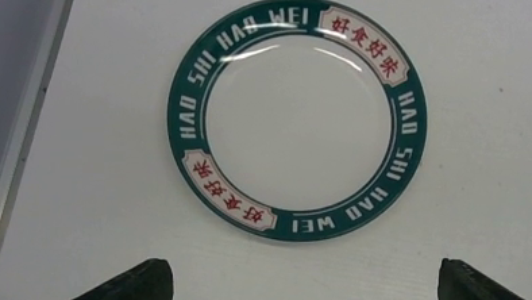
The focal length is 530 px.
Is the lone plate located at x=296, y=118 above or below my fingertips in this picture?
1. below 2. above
2
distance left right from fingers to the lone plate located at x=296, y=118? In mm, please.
Left 15 mm
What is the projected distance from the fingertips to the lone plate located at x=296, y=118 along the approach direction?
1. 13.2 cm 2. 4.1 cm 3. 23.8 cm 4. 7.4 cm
3
